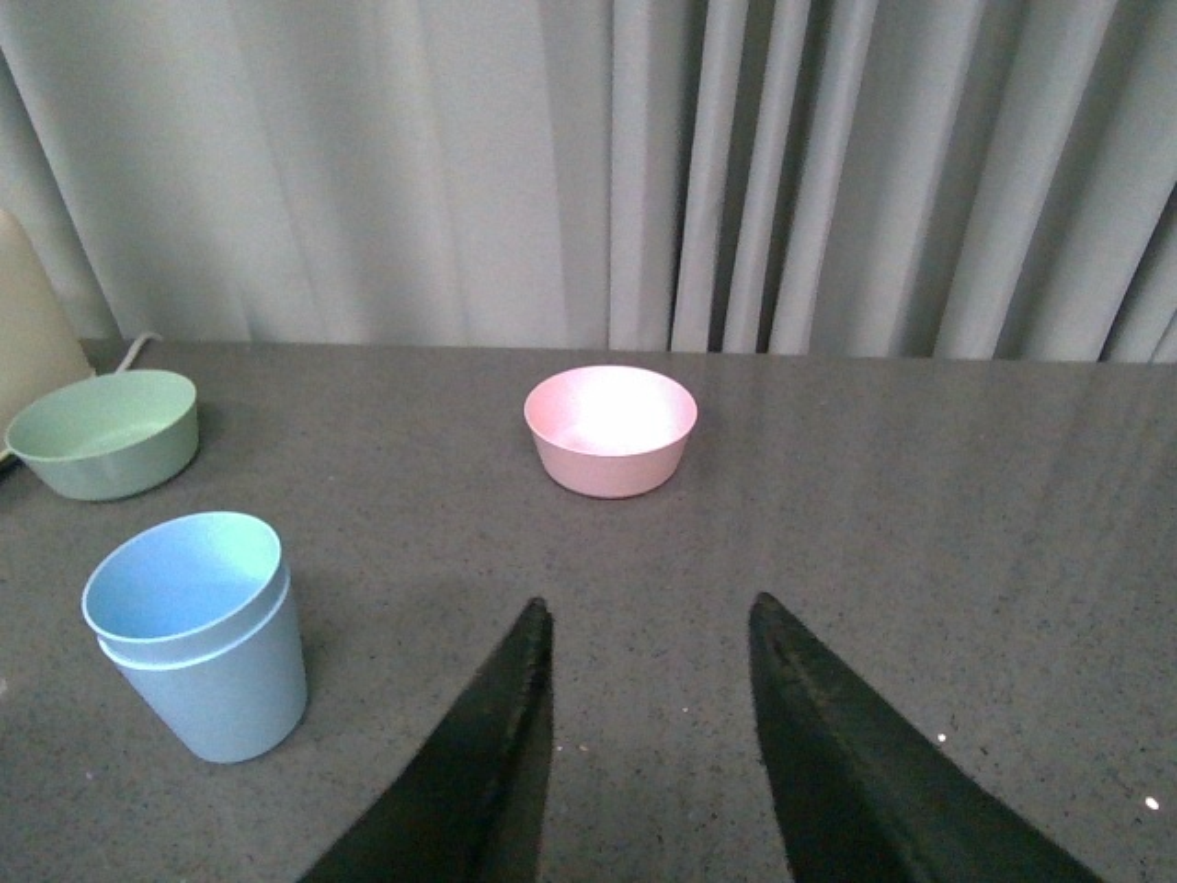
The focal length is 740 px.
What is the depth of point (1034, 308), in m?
0.66
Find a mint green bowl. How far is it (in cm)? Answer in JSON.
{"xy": [120, 458], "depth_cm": 47.9}
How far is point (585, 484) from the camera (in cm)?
48.4
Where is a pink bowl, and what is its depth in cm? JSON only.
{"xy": [611, 424], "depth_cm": 56.0}
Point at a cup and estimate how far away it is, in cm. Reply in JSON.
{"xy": [190, 606], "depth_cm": 34.1}
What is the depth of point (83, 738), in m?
0.34
